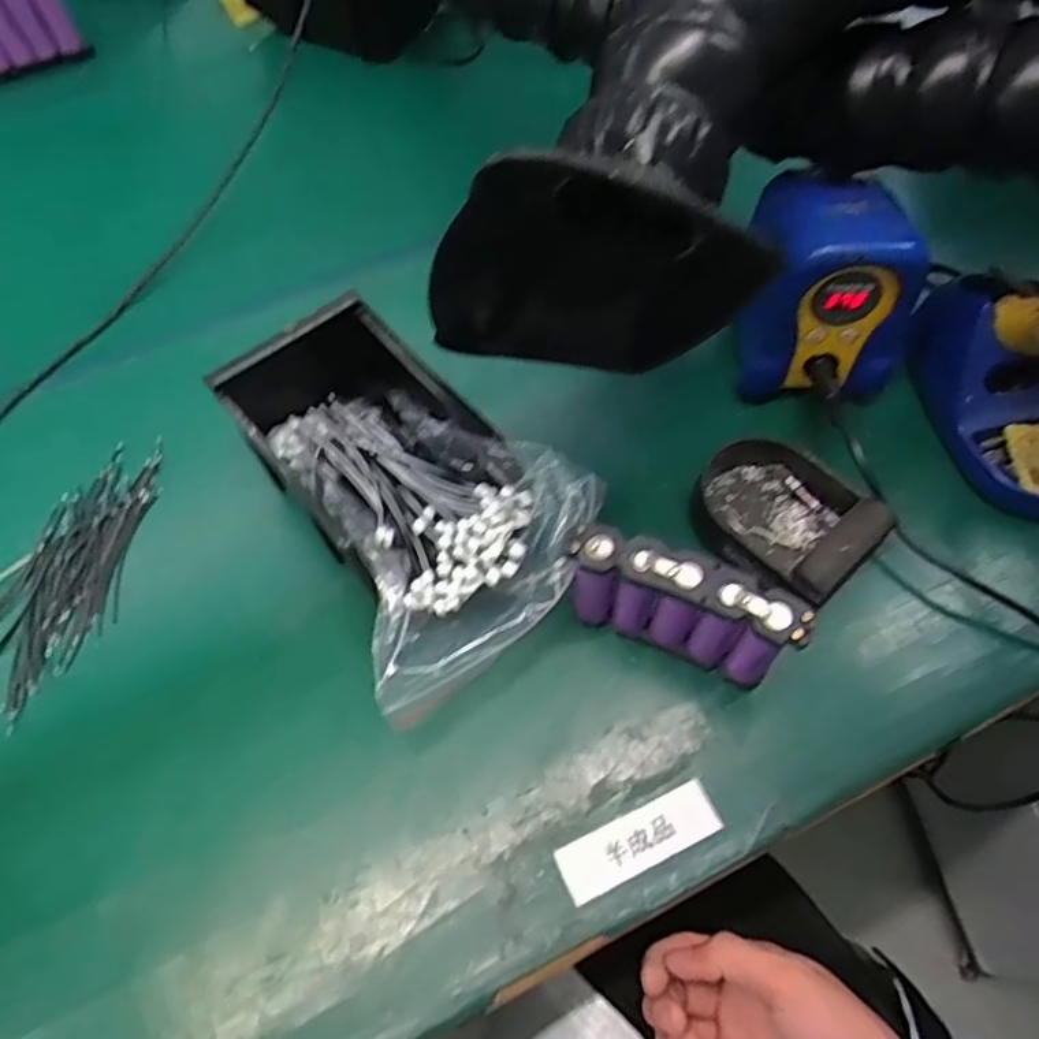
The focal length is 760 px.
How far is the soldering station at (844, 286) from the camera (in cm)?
46.4
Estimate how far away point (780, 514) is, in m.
0.42
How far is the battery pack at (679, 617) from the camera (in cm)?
38.7
